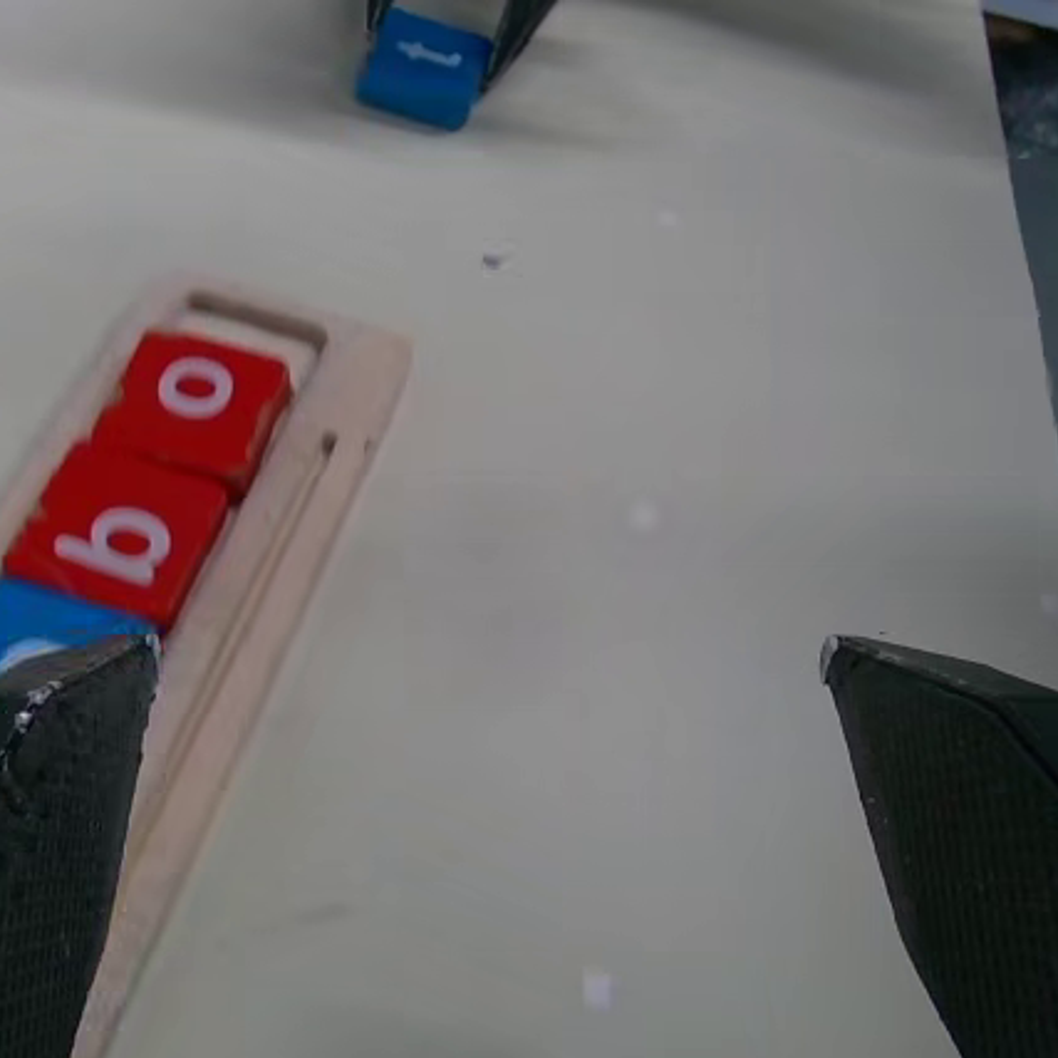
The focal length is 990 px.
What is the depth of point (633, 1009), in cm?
15.0
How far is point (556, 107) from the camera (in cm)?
26.0
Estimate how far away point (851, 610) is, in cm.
19.3
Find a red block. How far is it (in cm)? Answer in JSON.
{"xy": [120, 533], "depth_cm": 17.6}
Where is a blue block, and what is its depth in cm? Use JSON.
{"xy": [422, 73], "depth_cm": 25.1}
